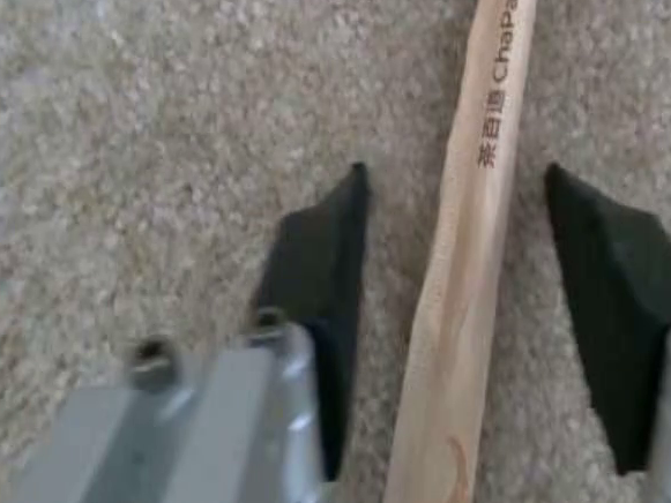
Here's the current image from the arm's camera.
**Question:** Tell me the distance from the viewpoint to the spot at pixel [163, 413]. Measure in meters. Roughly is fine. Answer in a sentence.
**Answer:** It's roughly 0.08 meters from the lens.

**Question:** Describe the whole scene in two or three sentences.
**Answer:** A gripper with black fingertips and grey metal parts is held over a speckled beige surface that looks like carpet. A long, thin, tan item lies between the fingertips, with dark Chinese characters and Latin letters printed near its top. The gripper is blurry, and nothing else is lying on the surface in view.

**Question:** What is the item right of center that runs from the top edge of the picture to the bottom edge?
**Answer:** A long, thin, tan stick-like item with printed writing

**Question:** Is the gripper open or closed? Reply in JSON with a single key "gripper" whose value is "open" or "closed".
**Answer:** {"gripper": "open"}

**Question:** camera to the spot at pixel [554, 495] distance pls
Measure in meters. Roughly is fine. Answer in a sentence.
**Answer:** It's roughly 0.13 meters from the lens.

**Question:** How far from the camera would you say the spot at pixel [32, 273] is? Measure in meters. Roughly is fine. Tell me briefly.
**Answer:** Maybe 0.14 meters.

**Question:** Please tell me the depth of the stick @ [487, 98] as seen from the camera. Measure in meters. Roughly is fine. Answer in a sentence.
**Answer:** That's 0.12 meters.

